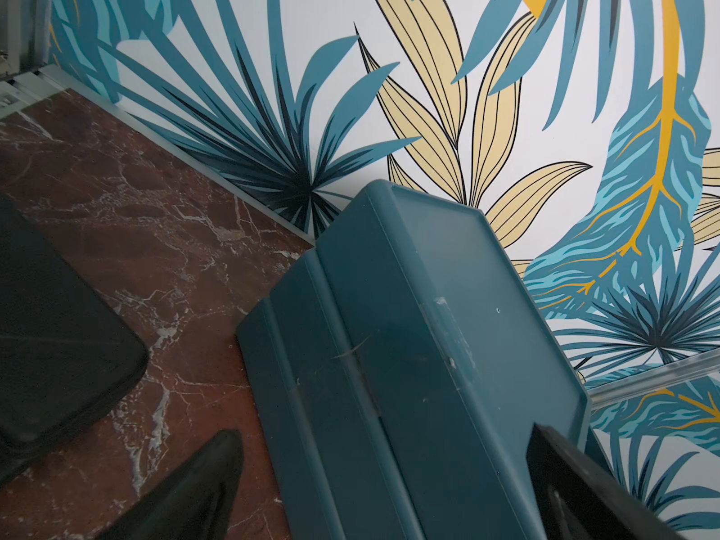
[INFO] the flat black case at <33, 327> depth from viewpoint: 19 centimetres
[INFO] the spot at pixel <513, 108> z distance from camera: 35 centimetres
[INFO] estimated 3D distance, the spot at pixel <268, 447> to the flat black case at <33, 327>: 18 centimetres
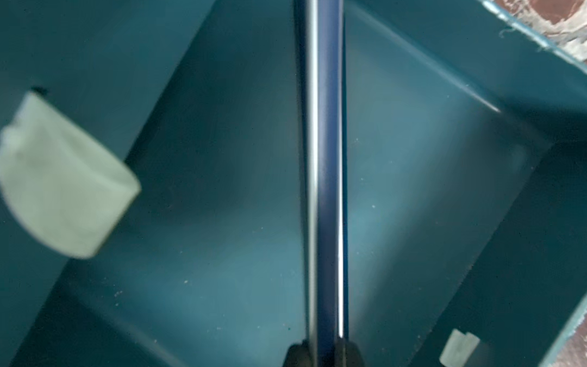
[INFO] the dark pencil at <324, 109> depth from viewpoint: 7 centimetres
[INFO] the spot at pixel <176, 52> z distance from camera: 9 centimetres
[INFO] estimated 3D distance, the spot at pixel <176, 52> to the spot at pixel <67, 68>: 3 centimetres
